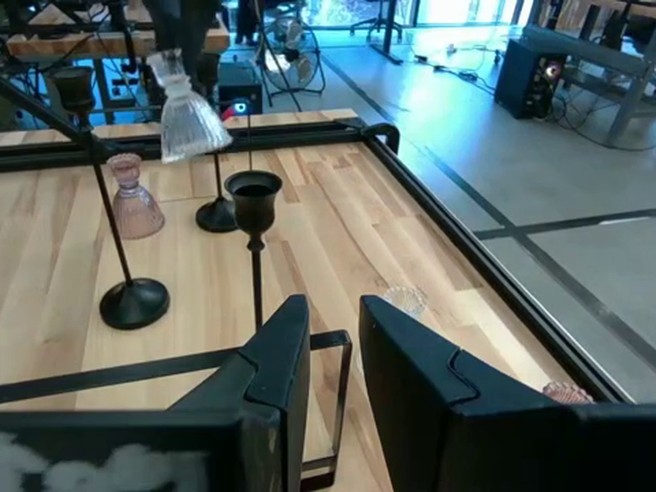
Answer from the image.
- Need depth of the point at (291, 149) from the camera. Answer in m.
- 0.882 m
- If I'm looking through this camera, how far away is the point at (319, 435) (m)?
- 0.351 m
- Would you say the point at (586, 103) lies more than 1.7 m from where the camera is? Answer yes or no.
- yes
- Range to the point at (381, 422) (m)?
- 0.092 m
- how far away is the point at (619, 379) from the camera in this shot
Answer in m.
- 1.610 m
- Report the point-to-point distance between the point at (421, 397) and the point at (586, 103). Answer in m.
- 4.297 m
